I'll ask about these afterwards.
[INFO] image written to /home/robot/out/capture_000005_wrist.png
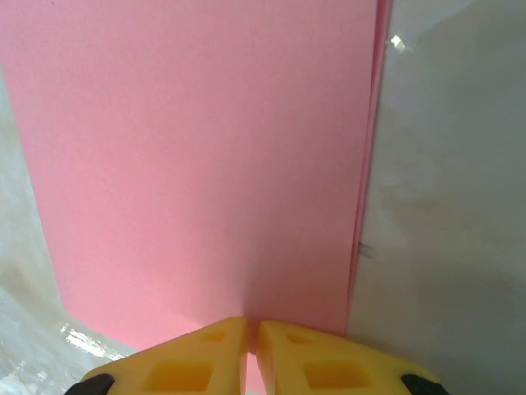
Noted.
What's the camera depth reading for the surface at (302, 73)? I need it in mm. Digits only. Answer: 61
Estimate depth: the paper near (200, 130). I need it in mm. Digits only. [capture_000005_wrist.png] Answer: 74
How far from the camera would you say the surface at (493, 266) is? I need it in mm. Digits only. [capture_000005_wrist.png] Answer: 59
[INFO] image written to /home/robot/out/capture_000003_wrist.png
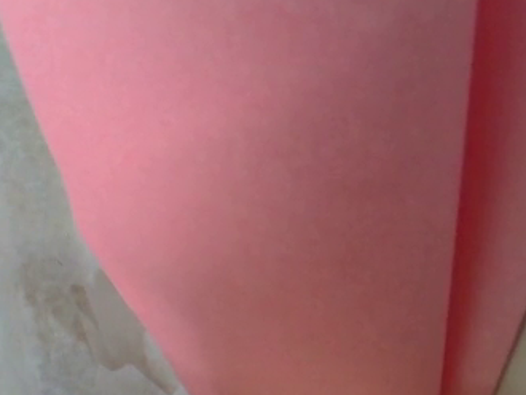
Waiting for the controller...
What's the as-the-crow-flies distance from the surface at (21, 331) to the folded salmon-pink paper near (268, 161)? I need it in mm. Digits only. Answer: 142
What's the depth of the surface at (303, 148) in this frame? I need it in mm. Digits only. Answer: 76
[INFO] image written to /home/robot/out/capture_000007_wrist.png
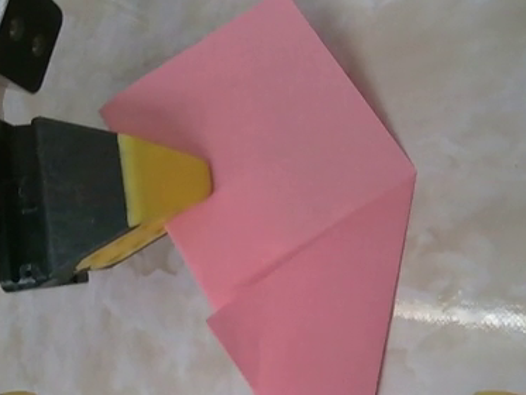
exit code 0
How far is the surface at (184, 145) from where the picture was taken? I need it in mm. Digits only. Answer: 226
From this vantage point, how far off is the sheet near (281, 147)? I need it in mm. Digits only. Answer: 218
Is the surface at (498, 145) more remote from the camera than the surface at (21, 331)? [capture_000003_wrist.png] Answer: Nope
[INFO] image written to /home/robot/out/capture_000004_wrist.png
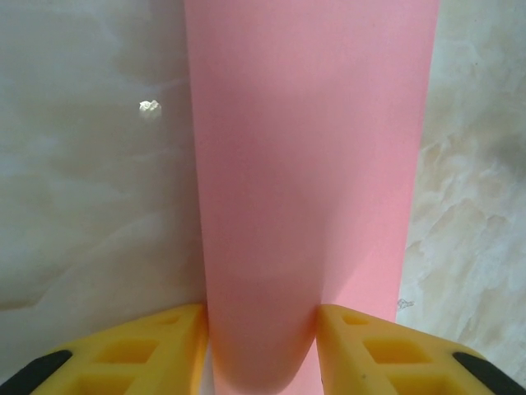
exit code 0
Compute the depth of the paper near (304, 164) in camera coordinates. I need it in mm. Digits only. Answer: 84
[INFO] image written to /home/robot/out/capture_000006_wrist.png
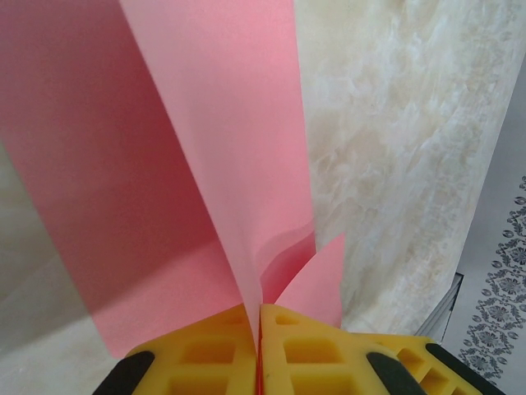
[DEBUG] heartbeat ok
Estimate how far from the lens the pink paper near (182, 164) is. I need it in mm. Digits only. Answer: 96
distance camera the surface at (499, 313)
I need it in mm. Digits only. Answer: 557
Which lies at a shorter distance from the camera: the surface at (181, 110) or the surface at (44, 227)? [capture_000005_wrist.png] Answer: surface at (181, 110)
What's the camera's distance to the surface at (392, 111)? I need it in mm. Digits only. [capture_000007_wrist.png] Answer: 214
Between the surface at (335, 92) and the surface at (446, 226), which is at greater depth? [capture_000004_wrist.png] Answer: surface at (446, 226)
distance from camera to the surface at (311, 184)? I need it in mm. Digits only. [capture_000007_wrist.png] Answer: 214
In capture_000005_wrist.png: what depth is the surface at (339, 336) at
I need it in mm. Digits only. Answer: 78
